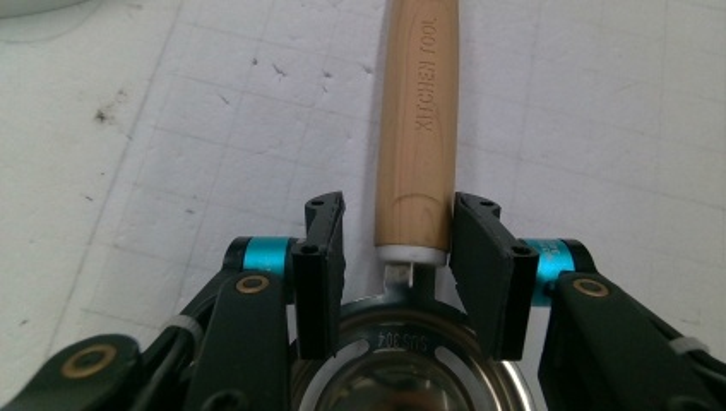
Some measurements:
Operator: How far does the camera sit from the point at [357, 59]?
Robot: The point at [357, 59] sits about 5.1 inches away.
Operator: In this picture, how far from the camera is the point at [362, 252]?
Robot: Around 4.5 inches.
Operator: Is the point at [488, 136] set back farther from the camera than the point at [333, 281]? Return a boolean.
Robot: true
Operator: please estimate depth for the point at [291, 86]
Robot: Close to 5.0 inches.
Operator: The point at [29, 153] is less than 8 inches from camera, true? Return a boolean.
Robot: true
Operator: Are the camera and the point at [661, 250] separated by more than 3.4 inches? Return a boolean.
Robot: true
